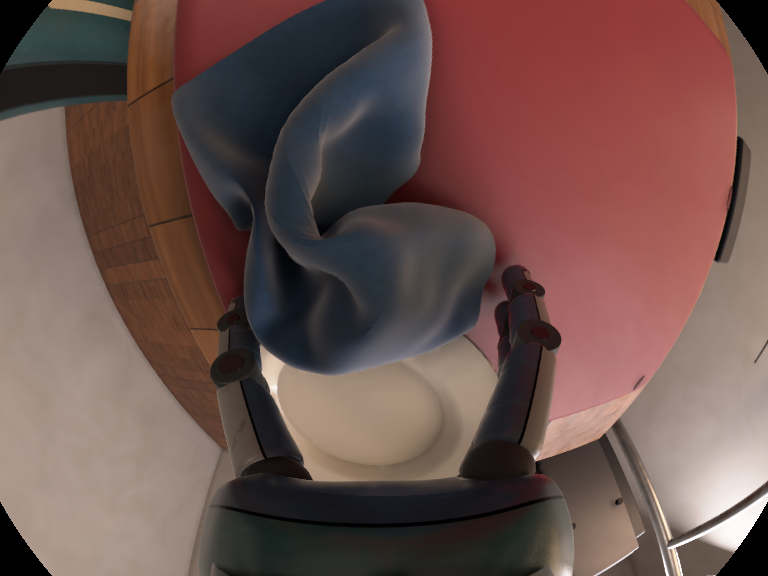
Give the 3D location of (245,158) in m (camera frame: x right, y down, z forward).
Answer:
(-0.049, -0.045, 0.076)

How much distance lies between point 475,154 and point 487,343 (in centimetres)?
10.4

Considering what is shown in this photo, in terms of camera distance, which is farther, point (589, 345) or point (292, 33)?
point (589, 345)

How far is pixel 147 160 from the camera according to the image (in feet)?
0.469

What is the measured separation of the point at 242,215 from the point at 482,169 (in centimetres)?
9.5

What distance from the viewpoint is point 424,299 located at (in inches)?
2.85

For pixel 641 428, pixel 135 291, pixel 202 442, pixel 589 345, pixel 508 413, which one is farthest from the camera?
pixel 202 442

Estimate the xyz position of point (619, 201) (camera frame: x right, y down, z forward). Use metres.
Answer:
(0.128, -0.047, 0.098)

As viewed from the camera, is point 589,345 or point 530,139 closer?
point 530,139

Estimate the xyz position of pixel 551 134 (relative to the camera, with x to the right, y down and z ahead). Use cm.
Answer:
(7.3, -6.7, 8.5)

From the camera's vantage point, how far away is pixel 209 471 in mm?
1848

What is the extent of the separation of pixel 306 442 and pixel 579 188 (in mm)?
233

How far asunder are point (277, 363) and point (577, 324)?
19.1cm

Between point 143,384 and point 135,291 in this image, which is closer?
point 135,291

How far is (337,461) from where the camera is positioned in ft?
0.549

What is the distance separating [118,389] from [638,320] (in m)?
2.375

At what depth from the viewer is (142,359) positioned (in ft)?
4.561

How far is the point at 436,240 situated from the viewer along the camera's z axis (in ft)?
0.234

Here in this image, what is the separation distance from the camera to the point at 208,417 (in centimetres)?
180.0

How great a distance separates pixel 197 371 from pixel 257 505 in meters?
1.985

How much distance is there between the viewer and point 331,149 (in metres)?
0.071

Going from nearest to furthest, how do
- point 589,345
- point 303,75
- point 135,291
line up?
point 303,75 → point 589,345 → point 135,291

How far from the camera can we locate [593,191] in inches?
3.82
